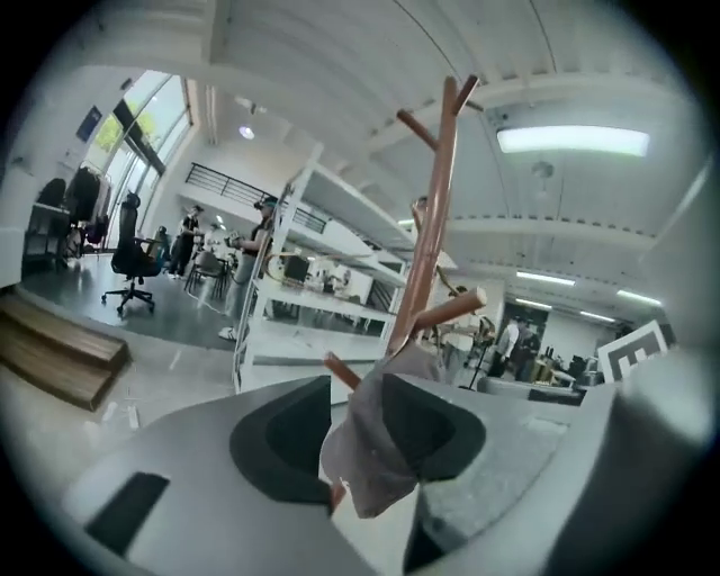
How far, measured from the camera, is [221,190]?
437.8 centimetres

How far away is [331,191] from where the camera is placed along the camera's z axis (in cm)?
118.2

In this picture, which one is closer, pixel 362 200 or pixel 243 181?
pixel 362 200

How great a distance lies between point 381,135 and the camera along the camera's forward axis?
1.450 m

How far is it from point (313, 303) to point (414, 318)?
1.055 m

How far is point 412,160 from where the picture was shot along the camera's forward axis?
1806 millimetres

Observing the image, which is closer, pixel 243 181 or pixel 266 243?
pixel 266 243

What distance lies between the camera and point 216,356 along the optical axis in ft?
4.109

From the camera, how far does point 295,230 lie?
38.95 inches

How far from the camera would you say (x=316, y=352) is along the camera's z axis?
126.1 centimetres

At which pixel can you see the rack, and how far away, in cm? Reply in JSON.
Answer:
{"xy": [433, 224], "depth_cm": 20.7}

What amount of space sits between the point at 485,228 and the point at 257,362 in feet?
11.961

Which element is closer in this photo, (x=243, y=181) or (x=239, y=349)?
(x=239, y=349)

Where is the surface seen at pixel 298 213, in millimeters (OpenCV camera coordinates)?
(-2526, -3085, 6395)

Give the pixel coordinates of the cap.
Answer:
[377,450]

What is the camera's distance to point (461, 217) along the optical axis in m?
2.619

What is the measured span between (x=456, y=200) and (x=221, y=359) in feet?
11.783

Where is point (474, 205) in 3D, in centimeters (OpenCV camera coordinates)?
(173.3, -126.9, 215.4)

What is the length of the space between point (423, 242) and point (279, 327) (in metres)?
1.600
